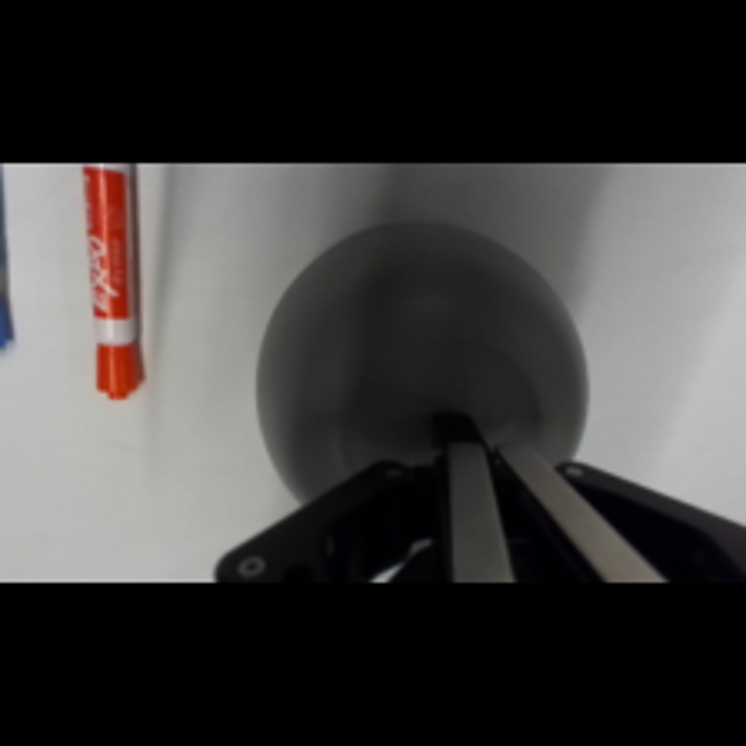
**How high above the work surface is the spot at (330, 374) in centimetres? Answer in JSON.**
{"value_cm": 6.8}

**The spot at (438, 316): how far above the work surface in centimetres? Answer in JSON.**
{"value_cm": 6.8}

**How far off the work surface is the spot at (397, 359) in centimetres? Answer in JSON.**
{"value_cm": 7.3}

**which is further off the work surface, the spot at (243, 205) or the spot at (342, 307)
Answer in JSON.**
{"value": "spot at (342, 307)"}

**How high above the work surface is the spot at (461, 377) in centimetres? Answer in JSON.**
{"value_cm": 7.6}

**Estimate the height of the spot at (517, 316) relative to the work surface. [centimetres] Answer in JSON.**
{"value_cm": 6.2}

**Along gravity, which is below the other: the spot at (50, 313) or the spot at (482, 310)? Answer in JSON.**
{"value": "spot at (50, 313)"}

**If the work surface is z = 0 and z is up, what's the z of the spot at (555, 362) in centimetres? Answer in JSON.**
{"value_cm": 6.2}

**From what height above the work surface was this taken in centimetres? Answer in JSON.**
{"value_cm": 21.2}

